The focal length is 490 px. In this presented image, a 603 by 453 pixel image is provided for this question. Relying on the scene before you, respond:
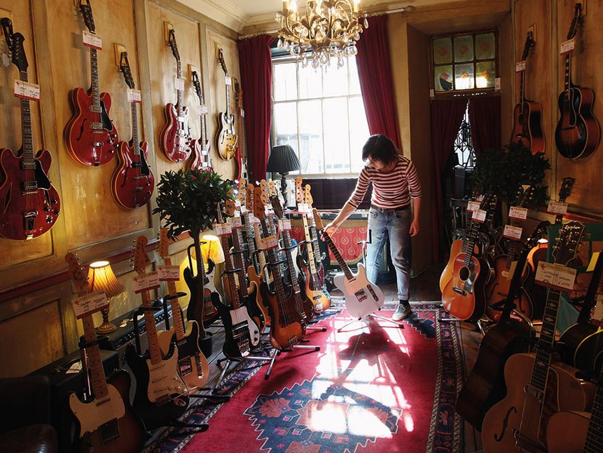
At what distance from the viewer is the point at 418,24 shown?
18.7 feet

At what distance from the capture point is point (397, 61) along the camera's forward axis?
18.8 feet

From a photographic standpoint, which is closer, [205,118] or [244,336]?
[244,336]

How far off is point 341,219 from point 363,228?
5.24 feet

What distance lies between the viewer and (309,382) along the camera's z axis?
11.1ft

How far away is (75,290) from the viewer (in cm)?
250

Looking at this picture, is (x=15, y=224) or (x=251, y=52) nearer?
(x=15, y=224)

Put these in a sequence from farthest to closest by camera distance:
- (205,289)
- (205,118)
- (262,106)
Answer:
(262,106) > (205,118) > (205,289)

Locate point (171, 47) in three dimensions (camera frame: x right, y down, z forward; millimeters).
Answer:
(-1194, -1651, 4615)

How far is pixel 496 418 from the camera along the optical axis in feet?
6.89

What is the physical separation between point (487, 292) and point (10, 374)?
10.8ft

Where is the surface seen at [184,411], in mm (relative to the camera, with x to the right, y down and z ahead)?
(-709, 1127, 3009)

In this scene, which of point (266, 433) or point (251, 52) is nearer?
point (266, 433)

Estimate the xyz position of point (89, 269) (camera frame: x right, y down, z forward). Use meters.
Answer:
(-1.36, 0.28, 3.22)

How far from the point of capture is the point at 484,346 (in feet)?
7.75

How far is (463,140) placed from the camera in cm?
618

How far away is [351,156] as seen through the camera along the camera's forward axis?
6237 mm

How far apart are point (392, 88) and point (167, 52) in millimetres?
2579

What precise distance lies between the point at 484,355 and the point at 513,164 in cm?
213

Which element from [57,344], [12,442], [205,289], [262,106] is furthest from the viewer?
[262,106]

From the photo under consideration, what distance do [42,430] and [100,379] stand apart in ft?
1.12

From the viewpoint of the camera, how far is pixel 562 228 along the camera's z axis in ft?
7.04

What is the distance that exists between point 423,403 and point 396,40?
4235mm
